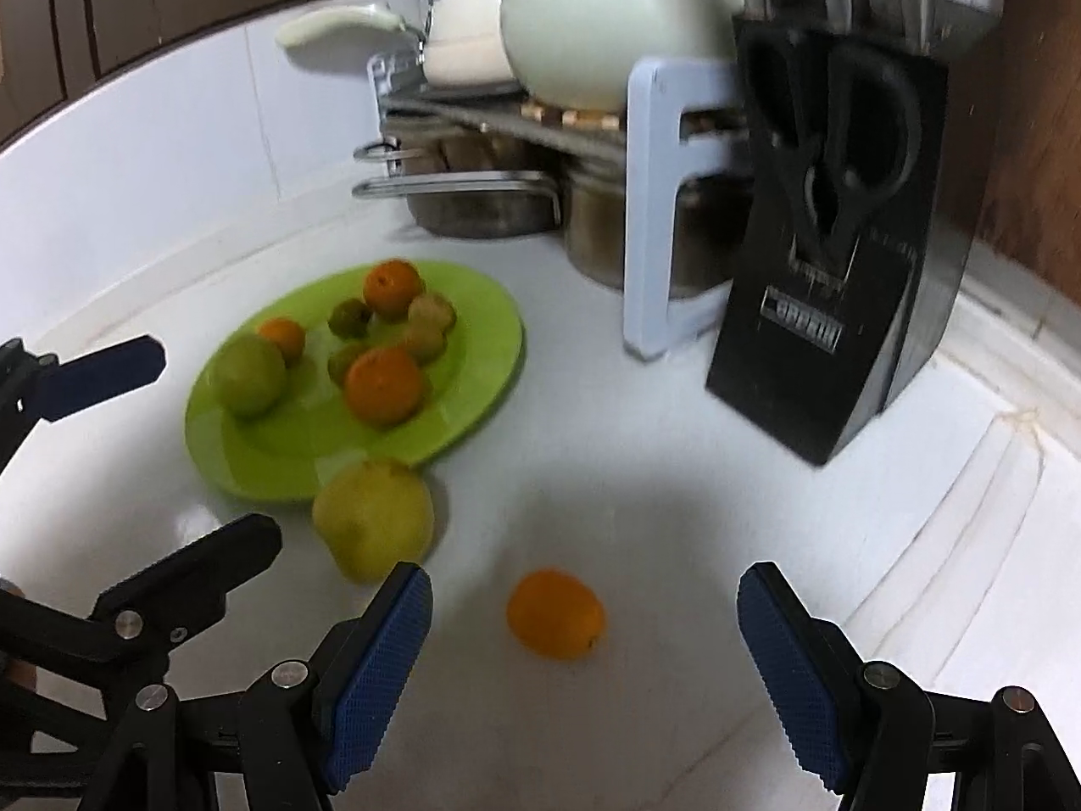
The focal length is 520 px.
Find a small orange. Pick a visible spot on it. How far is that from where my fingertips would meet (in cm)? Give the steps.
Where the fingertips would meet: pixel (590, 569), depth ≈ 12.9 cm
Small orange: pixel (554, 612), depth ≈ 17.3 cm
Ahead = object depth - fingertip depth = 17.3 - 12.9 = 4.4 cm
Right of the fingertips ≈ -1.2 cm
Down from the fingertips ≈ 2.8 cm
Straight-line distance = sqrt(ahead^2 + right^2 + down^2) = sqrt(4.4^2 + (-1.2)^2 + 2.8^2) = 5.4 cm
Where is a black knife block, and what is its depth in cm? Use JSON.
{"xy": [778, 372], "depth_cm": 24.1}
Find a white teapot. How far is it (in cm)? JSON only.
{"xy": [621, 13], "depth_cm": 19.2}
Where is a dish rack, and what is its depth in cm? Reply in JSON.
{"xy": [578, 140], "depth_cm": 24.2}
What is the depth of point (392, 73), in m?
0.415
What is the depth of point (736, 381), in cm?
26.5
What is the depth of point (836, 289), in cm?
20.0
